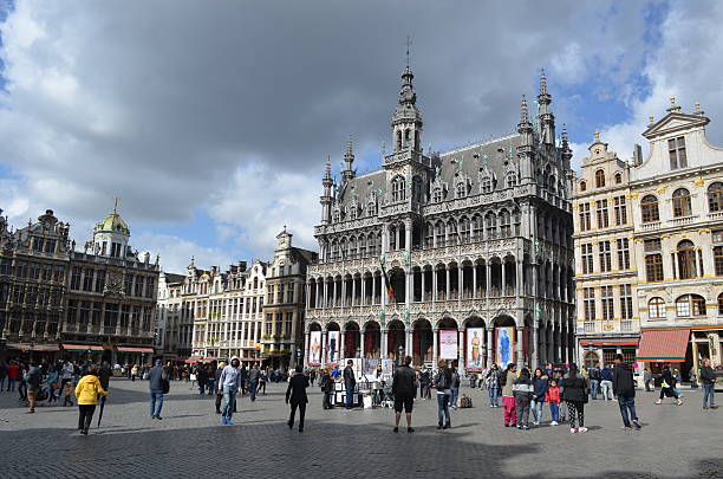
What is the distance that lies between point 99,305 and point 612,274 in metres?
57.3

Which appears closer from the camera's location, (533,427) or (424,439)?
(424,439)

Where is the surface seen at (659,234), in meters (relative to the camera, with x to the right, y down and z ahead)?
(20.48, -0.32, 41.91)

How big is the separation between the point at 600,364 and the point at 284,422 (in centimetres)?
3274

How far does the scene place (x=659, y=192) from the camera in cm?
4234

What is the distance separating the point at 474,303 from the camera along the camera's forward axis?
52.4 metres

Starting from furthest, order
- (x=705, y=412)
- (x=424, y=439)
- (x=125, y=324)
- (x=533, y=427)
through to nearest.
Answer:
1. (x=125, y=324)
2. (x=705, y=412)
3. (x=533, y=427)
4. (x=424, y=439)

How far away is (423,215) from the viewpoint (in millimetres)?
60375

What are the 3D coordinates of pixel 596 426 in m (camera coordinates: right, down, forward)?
(6.96, 5.54, 18.11)

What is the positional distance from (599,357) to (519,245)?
10833mm

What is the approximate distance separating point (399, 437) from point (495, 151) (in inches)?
1876

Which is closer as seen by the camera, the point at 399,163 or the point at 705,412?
the point at 705,412

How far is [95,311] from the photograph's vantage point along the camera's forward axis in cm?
7250

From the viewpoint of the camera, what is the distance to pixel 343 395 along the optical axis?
25703 mm

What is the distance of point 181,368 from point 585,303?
40479mm

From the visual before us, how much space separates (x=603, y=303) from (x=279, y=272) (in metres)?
41.5

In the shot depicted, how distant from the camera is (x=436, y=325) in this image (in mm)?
54500

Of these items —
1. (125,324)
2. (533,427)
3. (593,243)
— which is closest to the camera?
(533,427)

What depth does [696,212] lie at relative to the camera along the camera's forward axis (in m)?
40.4

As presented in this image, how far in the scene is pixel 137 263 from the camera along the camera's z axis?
76750mm

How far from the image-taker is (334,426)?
1786 centimetres

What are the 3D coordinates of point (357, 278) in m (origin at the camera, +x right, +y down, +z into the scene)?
(-0.43, 4.05, 63.47)

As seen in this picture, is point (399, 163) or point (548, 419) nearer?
point (548, 419)
